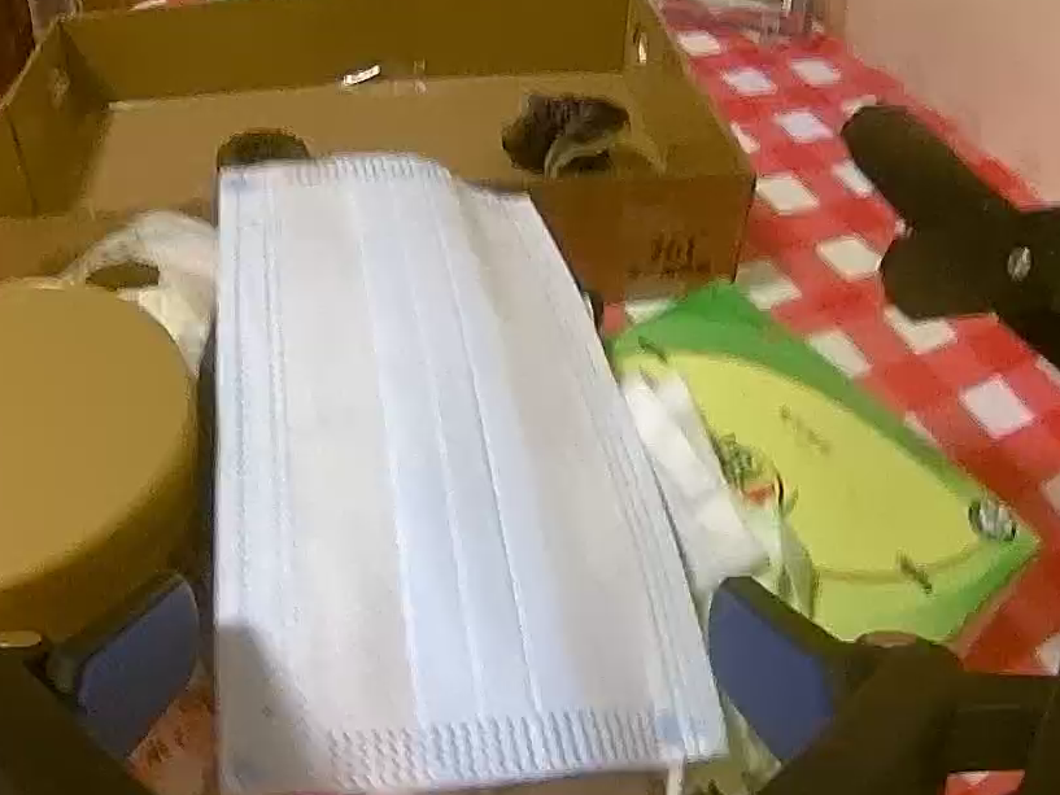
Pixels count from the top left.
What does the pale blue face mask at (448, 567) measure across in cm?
About 8.9 cm
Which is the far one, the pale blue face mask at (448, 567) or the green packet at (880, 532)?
The green packet
